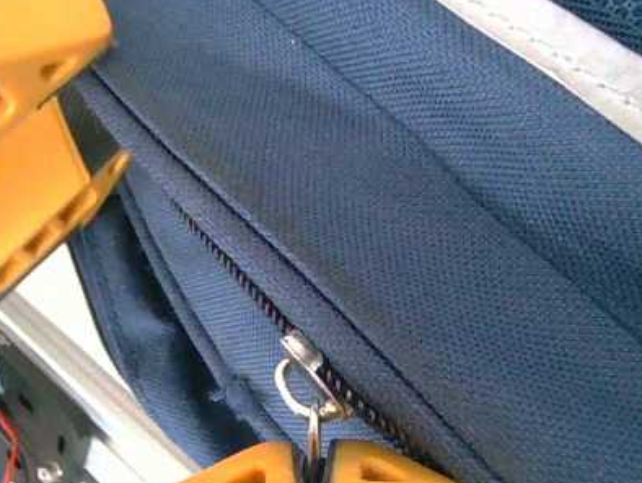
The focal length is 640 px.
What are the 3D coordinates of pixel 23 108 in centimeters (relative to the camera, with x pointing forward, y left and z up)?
(10.3, 4.8, 2.1)

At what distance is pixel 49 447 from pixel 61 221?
9.09 inches

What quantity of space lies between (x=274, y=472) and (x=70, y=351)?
0.929ft

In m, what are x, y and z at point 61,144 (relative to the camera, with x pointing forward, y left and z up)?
(0.148, 0.061, 0.023)

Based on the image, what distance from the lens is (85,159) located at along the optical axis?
0.489 feet

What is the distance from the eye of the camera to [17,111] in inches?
4.02

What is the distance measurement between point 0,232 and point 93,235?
0.085ft

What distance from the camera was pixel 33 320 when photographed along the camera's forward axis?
35.1 centimetres

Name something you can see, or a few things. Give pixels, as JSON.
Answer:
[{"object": "navy fabric", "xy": [530, 216]}]

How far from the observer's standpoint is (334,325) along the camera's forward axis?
0.296 ft

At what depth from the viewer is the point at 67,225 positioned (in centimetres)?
15.7

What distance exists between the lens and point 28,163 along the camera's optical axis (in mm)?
147

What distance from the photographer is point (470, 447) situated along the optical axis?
3.22 inches

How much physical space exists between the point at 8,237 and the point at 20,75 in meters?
0.06

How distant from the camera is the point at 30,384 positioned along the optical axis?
337 millimetres
